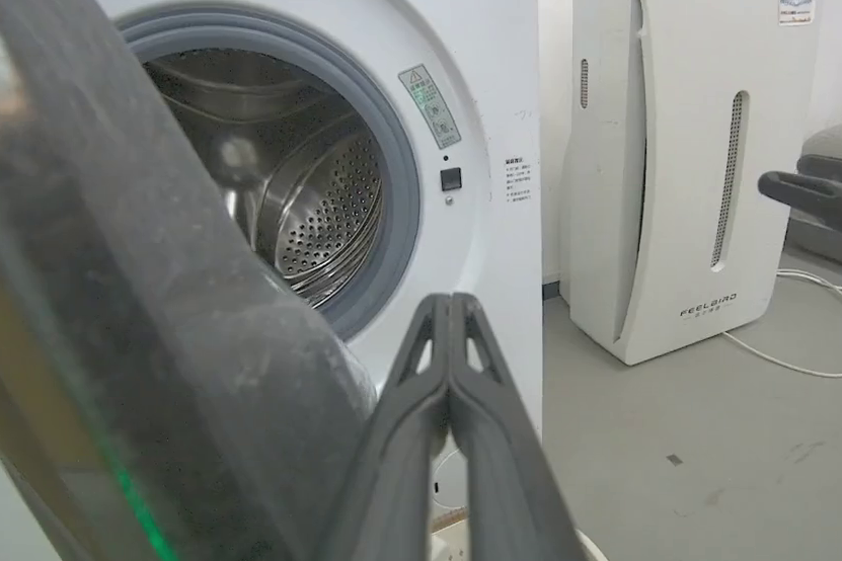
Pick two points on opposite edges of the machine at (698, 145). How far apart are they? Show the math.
Actual span: about 40.2 cm
Edges: (571, 139), (799, 150)
Apparent span = sqrt((799 - 571)^2 + (150 - 139)^2) = 228 px
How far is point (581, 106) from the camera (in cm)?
87.8
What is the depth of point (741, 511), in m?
0.665
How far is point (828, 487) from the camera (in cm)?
68.3
